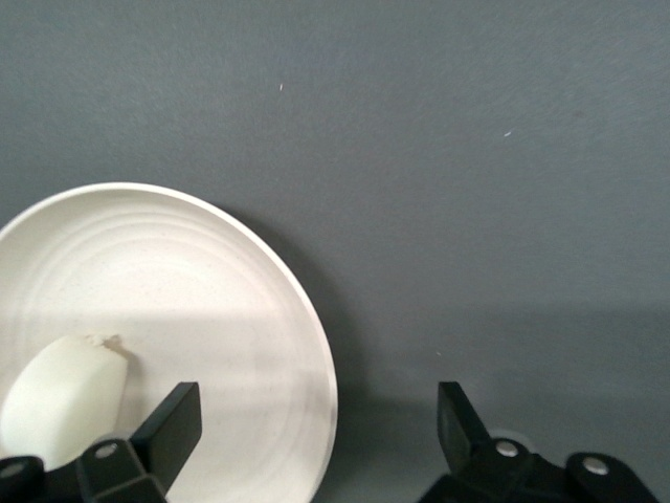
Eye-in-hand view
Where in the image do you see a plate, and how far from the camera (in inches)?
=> (x=188, y=283), 8.0 inches
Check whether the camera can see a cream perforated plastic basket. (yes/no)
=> No
